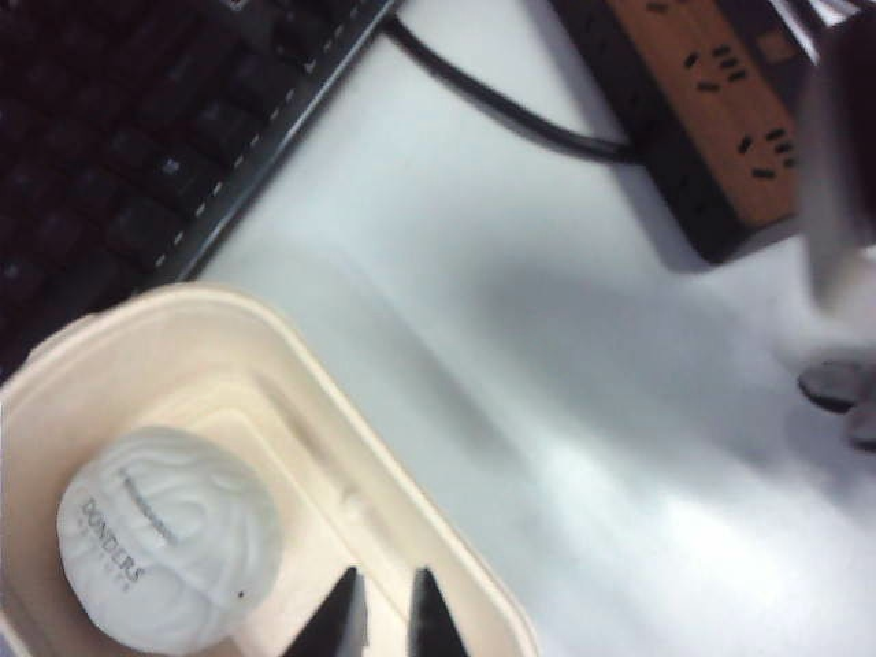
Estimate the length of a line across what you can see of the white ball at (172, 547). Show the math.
Real size ≈ 6.8 cm
Edges: (97, 457), (237, 625)
Size in pixels = √((237 − 97)² + (625 − 457)²) = 219 px
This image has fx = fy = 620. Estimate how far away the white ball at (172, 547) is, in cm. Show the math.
Distance from the camera = focal length × real size ÷ size in pixels = 620 × 6.8 ÷ 219 = 19.3 cm
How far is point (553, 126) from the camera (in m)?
0.27
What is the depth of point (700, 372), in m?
0.25
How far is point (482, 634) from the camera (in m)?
0.19
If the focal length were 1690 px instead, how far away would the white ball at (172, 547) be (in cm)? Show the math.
Distance from the camera = focal length × real size ÷ size in pixels = 1690 × 6.8 ÷ 219 = 52.5 cm
